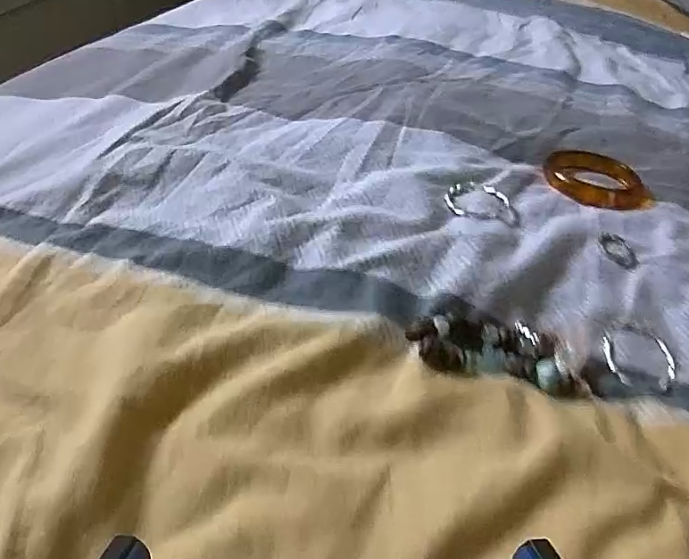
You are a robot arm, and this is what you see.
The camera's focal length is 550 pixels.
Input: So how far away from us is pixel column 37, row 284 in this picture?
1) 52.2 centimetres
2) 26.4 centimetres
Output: 2
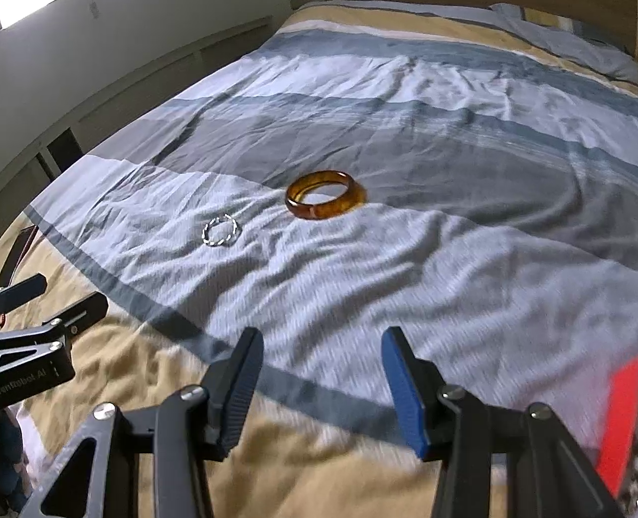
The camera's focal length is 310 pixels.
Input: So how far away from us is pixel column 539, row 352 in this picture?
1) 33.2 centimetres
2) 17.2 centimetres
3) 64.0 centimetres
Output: 2
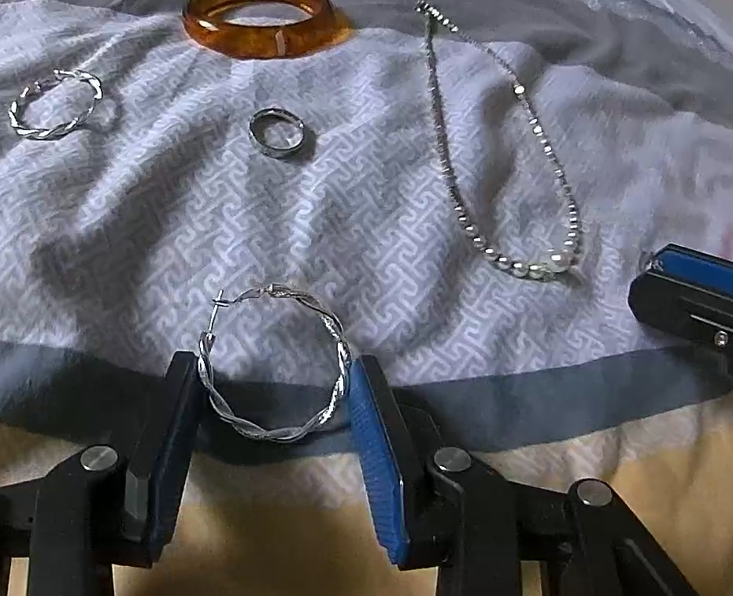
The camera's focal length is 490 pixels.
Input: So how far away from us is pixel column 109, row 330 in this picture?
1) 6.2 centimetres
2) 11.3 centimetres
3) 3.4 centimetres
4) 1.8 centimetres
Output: 2
